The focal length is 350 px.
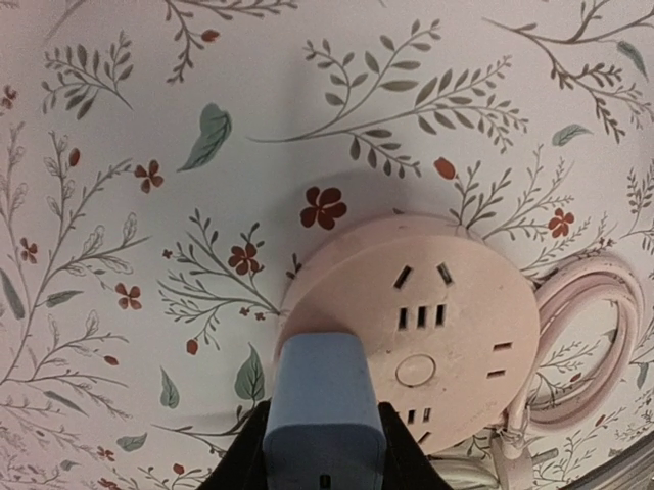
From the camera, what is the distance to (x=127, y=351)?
14.4 cm

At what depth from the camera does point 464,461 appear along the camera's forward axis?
0.162 m

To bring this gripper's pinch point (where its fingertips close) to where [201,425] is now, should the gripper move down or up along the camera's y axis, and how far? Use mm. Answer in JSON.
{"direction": "down", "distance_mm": 44}

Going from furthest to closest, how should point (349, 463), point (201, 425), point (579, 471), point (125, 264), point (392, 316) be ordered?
1. point (579, 471)
2. point (201, 425)
3. point (125, 264)
4. point (392, 316)
5. point (349, 463)

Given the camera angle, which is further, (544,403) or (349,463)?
(544,403)

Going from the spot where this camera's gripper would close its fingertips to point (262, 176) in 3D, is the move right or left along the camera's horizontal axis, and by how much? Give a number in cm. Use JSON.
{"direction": "left", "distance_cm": 2.3}

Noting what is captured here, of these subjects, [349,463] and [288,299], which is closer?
[349,463]

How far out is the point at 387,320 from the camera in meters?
0.106

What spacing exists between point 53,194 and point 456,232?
167mm

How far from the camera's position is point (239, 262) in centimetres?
13.2

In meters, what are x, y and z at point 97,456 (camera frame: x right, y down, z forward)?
(-0.153, 0.147, 0.170)

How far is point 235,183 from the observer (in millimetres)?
123

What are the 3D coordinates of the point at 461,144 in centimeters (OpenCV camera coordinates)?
(5.1, -3.6, 12.0)

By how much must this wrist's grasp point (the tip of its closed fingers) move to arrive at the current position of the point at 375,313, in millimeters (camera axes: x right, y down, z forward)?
(16, -30, 13)

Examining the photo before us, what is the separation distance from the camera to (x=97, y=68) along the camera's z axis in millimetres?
108

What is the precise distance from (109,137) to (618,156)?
224 mm

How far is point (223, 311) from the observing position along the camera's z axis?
13.8 centimetres

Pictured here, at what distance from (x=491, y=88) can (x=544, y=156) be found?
0.120 feet

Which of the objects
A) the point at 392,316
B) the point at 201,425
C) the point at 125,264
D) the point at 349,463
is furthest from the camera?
the point at 201,425

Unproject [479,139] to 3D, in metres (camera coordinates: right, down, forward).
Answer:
(0.059, -0.038, 0.120)

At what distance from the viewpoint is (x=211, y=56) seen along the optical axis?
0.110m

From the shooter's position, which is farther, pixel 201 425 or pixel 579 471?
pixel 579 471

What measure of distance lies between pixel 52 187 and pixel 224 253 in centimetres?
8.7

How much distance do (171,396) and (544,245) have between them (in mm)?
190

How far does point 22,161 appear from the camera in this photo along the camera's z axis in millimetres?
117

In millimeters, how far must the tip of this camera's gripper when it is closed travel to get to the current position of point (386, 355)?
30

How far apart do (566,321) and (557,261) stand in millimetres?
28
